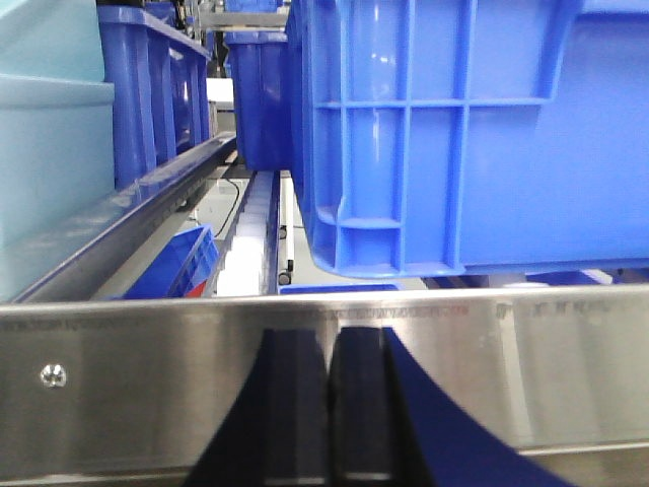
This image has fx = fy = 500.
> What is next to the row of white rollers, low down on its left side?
A small blue open container is next to the rollers on their left.
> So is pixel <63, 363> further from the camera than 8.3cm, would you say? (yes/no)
Yes
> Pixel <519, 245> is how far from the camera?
Approximately 26.4cm
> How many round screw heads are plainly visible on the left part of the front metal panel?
One.
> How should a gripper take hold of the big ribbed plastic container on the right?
Grip it firmly by a rib or its rim and keep it level while lifting.
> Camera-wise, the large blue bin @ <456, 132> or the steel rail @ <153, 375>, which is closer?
The steel rail
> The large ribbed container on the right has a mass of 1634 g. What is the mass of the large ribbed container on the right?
Its mass is 1634 g.
